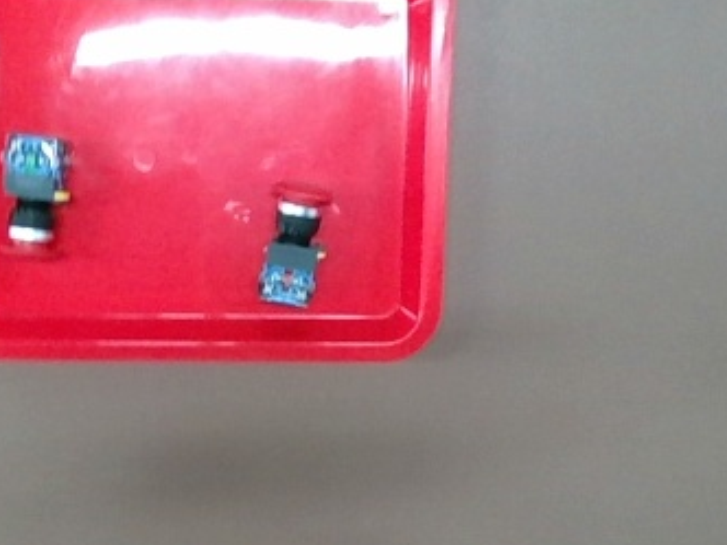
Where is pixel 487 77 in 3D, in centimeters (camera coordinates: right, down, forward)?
(8.0, -12.7, 57.7)

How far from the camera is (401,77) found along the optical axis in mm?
572

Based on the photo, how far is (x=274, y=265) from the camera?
0.551m

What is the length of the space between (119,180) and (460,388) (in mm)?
276

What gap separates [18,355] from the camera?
1.796ft

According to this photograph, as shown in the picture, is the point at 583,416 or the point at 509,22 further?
the point at 583,416

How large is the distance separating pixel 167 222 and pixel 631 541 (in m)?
0.410

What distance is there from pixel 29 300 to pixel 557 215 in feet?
1.199

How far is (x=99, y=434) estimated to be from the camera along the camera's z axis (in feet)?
1.913

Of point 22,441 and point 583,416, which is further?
point 583,416

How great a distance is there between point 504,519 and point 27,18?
477mm

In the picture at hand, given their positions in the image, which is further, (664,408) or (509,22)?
(664,408)

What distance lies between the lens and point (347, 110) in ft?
1.873

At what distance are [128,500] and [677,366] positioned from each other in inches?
15.93

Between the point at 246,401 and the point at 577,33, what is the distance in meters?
0.331

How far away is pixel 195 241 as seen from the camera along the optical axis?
57.3 centimetres

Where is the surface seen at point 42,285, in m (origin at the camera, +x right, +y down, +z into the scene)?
(-0.219, 0.009, 0.566)

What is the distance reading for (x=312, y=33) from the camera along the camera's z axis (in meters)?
0.562

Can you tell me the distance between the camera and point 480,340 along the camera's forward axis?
60.1 centimetres

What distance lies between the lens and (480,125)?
0.581 metres

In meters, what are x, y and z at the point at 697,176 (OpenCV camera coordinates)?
(0.225, -0.064, 0.600)
